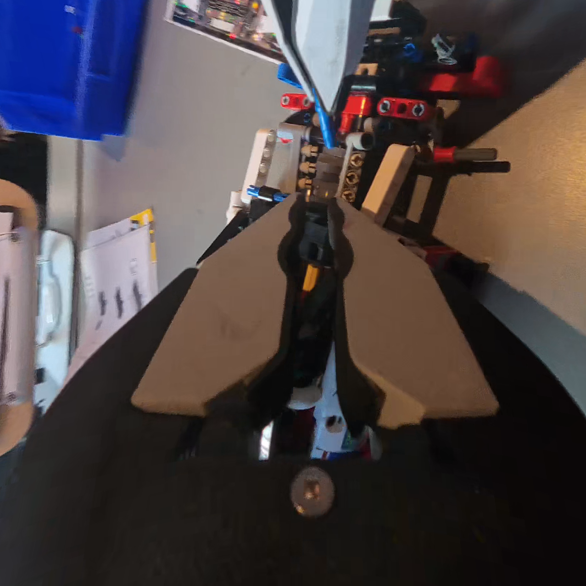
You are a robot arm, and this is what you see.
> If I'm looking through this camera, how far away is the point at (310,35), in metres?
0.092
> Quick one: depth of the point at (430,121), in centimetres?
14.2
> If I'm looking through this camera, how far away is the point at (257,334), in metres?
0.081
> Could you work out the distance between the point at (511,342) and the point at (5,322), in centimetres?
57.0
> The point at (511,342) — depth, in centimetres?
7.6
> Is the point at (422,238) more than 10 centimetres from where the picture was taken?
Yes.
